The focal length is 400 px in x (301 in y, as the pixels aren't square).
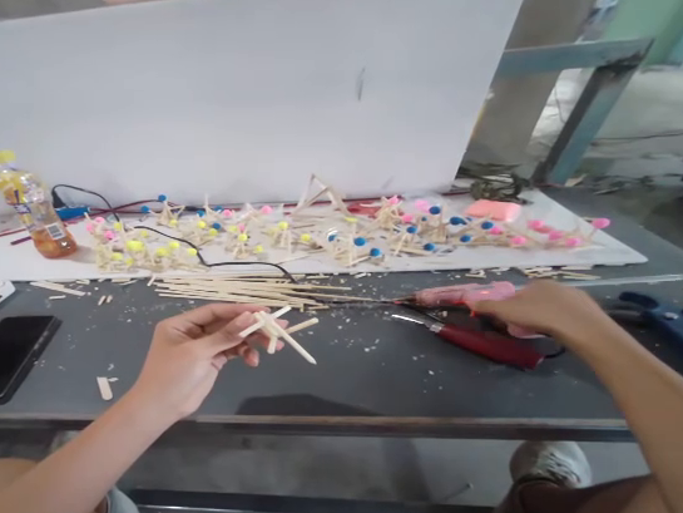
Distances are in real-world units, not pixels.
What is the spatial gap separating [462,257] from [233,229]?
14.29 inches

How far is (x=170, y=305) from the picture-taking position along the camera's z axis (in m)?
0.503

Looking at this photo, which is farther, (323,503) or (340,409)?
(323,503)

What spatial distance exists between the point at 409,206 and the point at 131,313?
55.1 centimetres

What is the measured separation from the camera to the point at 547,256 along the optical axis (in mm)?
673

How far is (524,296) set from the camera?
450 millimetres

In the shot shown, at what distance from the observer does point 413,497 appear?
923 mm

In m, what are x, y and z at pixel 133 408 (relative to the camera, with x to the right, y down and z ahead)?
(-0.144, 0.142, 0.240)

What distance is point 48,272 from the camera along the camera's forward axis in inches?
22.02

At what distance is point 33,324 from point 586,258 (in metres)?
0.768

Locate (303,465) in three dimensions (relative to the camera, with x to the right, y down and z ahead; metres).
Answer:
(-0.088, 0.700, 0.938)

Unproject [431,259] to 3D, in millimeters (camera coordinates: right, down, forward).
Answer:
(122, 9, 651)

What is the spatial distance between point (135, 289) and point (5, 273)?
0.236 meters

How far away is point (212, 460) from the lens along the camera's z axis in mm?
913

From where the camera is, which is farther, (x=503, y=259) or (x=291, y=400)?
(x=503, y=259)

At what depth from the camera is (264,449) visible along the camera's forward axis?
964 millimetres

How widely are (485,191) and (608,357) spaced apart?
56.8 cm

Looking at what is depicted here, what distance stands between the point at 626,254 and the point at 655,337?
0.204m

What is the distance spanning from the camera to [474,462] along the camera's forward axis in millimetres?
1064

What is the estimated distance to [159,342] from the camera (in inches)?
10.88
